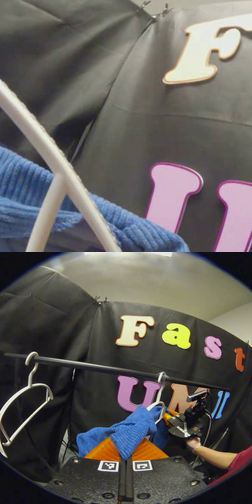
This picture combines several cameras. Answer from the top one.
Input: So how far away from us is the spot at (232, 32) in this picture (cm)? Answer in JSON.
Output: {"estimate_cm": 63.2}
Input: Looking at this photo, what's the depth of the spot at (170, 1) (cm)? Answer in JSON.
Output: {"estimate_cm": 108.8}
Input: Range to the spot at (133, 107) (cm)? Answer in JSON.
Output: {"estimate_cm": 72.4}
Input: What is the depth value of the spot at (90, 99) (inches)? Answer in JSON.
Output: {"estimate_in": 31.9}
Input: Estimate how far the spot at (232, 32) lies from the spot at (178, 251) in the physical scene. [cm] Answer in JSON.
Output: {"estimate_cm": 73.8}
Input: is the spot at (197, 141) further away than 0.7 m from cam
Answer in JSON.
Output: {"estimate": false}
